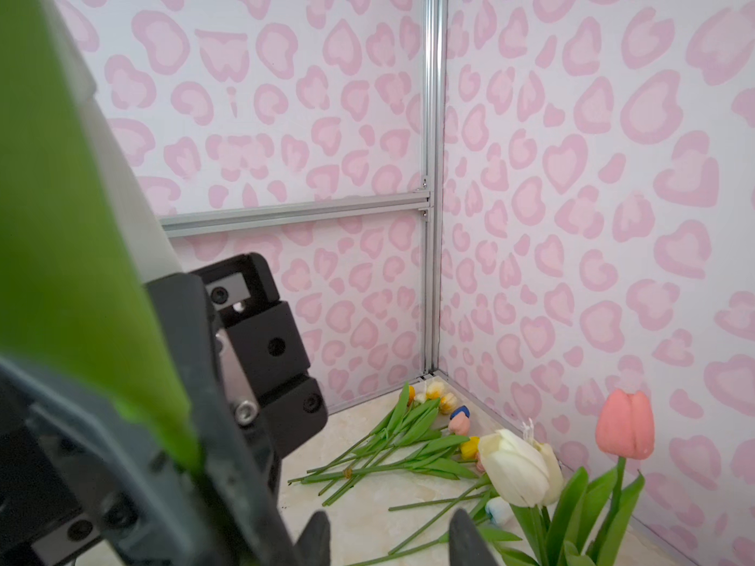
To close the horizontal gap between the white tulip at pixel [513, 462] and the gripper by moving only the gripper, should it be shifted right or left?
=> right
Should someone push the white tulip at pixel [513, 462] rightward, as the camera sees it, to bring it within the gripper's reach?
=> no
